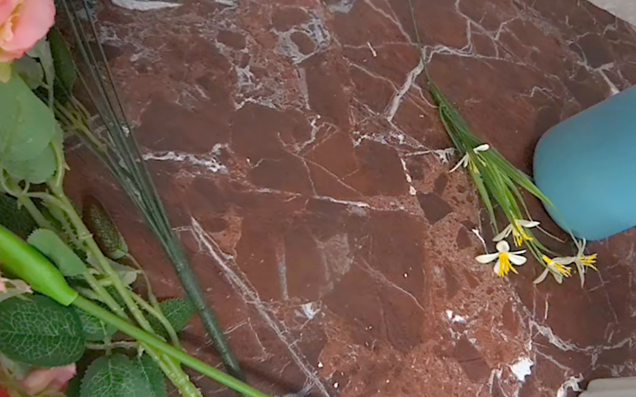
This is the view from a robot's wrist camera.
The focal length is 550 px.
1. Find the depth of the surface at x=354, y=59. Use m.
around 0.435 m
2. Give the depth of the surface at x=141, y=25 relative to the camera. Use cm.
around 37.6 cm
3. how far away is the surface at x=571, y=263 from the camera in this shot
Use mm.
around 458 mm
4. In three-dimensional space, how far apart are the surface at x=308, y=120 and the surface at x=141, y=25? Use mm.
around 126 mm
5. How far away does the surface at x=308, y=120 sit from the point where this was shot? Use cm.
around 40.4 cm
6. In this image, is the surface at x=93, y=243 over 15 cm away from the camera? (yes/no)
yes
